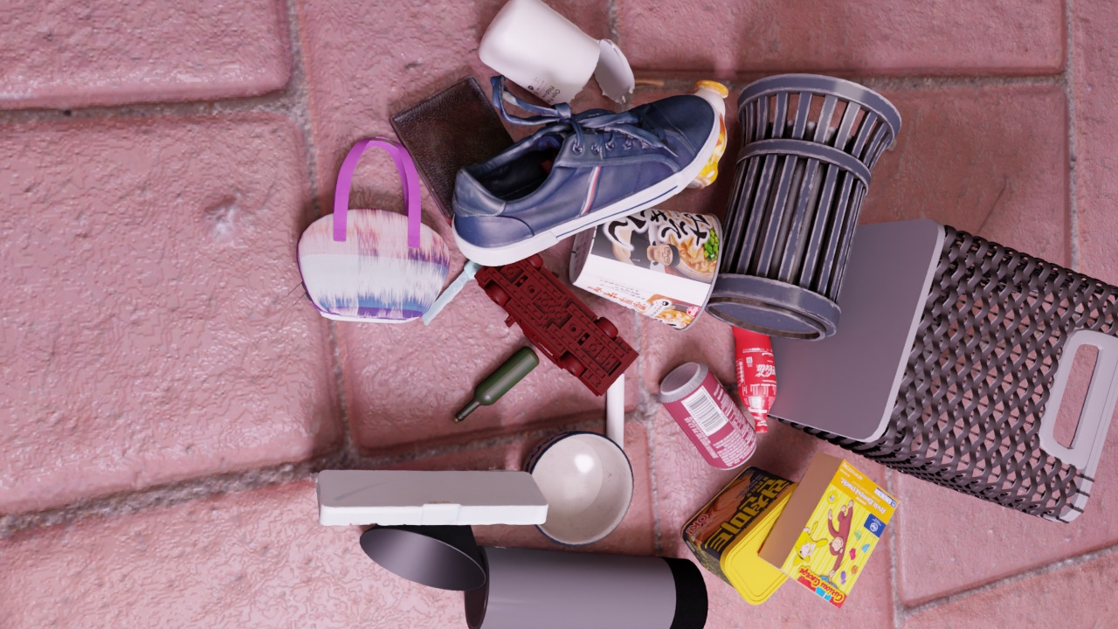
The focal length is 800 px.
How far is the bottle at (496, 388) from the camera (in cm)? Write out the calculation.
Endpoints: (454, 421), (535, 352)
True size ≈ 10.6 cm
Size in pixels = √((535 − 454)² + (421 − 352)²) = 106 px
Distance from the camera = focal length × true size ÷ size in pixels = 800 × 10.6 ÷ 106 = 80.0 cm
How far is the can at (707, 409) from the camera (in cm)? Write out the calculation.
Endpoints: (673, 369), (745, 462)
True size ≈ 12.8 cm
Size in pixels = √((745 − 673)² + (462 − 369)²) = 118 px
Distance from the camera = focal length × true size ÷ size in pixels = 800 × 12.8 ÷ 118 = 86.8 cm
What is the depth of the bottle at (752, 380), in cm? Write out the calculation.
Endpoints: (752, 331), (760, 433)
True size ≈ 11.3 cm
Size in pixels = √((760 − 752)² + (433 − 331)²) = 102 px
Distance from the camera = focal length × true size ÷ size in pixels = 800 × 11.3 ÷ 102 = 88.6 cm
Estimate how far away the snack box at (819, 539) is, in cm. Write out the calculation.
Endpoints: (859, 471), (795, 581)
True size ≈ 13.0 cm
Size in pixels = √((859 − 795)² + (581 − 471)²) = 127 px
Distance from the camera = focal length × true size ÷ size in pixels = 800 × 13.0 ÷ 127 = 81.9 cm
